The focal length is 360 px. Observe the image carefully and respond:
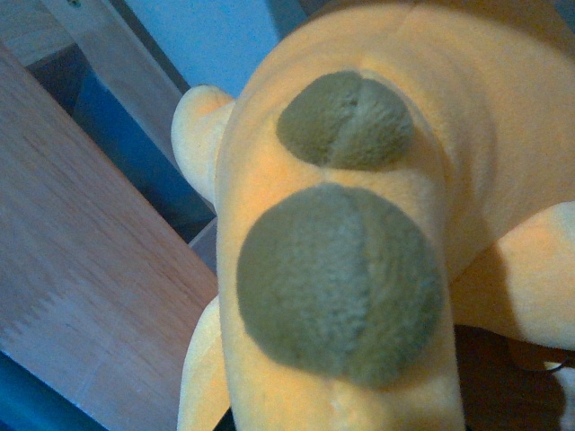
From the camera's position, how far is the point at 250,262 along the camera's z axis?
6.3 centimetres

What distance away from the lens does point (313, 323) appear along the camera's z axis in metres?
0.055

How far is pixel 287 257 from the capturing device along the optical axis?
58mm

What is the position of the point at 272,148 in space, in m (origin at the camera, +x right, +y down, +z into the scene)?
(-0.003, -0.013, 0.065)

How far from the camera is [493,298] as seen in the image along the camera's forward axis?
9.3 centimetres

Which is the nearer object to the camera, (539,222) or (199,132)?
(539,222)

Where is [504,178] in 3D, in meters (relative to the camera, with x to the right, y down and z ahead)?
(0.052, -0.010, 0.086)

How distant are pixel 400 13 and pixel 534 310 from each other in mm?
81

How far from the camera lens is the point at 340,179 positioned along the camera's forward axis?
0.200ft

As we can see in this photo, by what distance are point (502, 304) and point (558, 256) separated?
0.018m

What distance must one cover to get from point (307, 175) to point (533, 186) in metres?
0.063

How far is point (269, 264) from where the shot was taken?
0.059 m

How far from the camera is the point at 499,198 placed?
87 mm

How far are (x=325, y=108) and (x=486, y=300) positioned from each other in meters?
0.071

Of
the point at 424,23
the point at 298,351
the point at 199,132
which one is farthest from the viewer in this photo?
the point at 199,132

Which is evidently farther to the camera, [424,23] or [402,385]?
[424,23]

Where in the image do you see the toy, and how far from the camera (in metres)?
(359, 251), 0.056 metres

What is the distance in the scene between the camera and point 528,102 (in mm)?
86
